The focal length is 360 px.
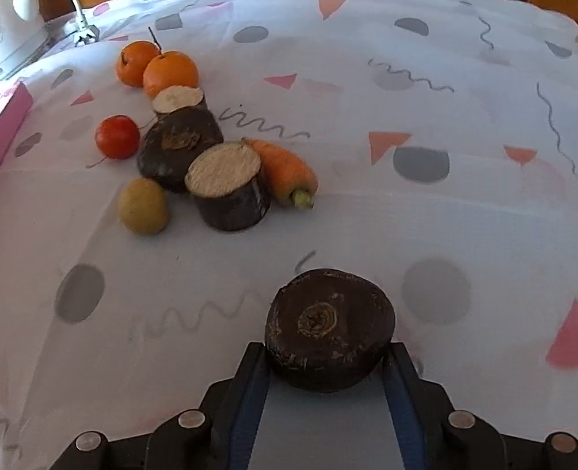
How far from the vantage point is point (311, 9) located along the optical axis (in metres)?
0.26

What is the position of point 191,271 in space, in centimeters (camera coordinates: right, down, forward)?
(-4.3, 1.6, 15.1)

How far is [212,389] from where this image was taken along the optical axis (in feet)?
0.30

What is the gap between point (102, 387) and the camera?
121 mm

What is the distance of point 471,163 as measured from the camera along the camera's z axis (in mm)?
171

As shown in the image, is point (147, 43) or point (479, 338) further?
point (147, 43)

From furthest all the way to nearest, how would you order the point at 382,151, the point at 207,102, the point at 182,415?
the point at 207,102 > the point at 382,151 > the point at 182,415

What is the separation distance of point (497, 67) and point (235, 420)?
25.7cm

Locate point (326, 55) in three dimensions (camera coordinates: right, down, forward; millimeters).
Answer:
(26, -139, 249)

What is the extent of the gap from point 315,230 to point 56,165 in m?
0.19

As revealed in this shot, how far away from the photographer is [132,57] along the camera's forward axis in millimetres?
234

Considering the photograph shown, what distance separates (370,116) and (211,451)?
0.19 metres

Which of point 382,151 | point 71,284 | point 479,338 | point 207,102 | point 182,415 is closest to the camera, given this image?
point 182,415

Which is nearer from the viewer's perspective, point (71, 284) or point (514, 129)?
point (71, 284)

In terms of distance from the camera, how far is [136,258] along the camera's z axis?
158mm

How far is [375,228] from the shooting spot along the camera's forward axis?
6.04 inches

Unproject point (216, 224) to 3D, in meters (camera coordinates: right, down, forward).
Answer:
(-0.033, -0.005, 0.158)

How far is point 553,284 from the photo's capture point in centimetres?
12.5

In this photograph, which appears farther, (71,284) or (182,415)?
(71,284)

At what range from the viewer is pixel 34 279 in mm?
156

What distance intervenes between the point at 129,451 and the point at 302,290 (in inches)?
2.84

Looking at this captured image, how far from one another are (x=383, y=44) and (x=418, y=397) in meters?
0.26

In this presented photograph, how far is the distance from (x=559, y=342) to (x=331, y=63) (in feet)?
0.76
